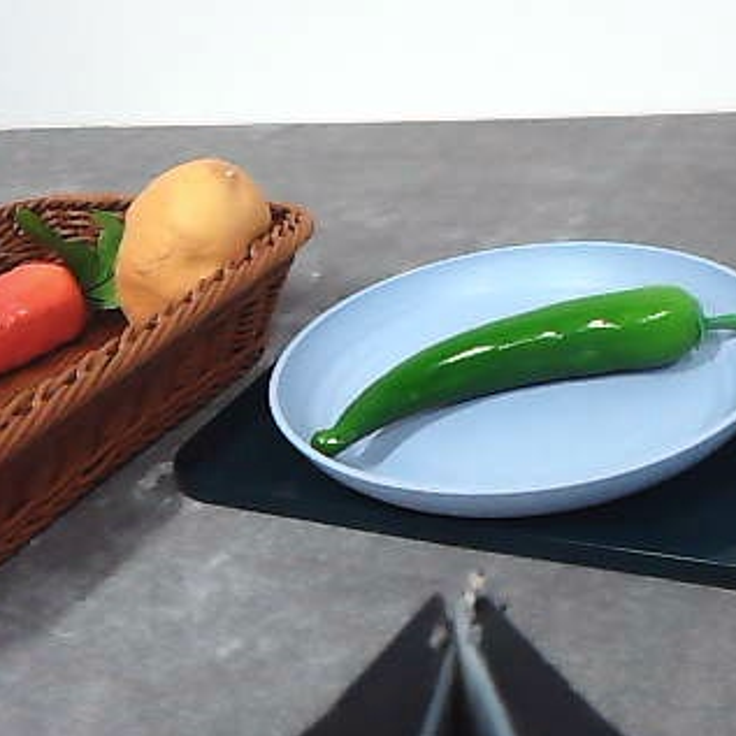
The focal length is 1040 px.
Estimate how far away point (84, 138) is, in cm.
90.1
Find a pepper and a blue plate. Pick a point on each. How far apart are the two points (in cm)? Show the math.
Pepper: pixel (521, 354), depth ≈ 40.7 cm
Blue plate: pixel (395, 451), depth ≈ 39.5 cm
Difference across the image ≈ 6.1 cm
Depth difference = 40.7 - 39.5 = 1.2 cm
Straight-line distance = √(difference across the image² + depth difference²) = √(6.1² + 1.2²) = 6.2 cm
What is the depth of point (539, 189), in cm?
63.8
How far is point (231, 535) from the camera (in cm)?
37.6
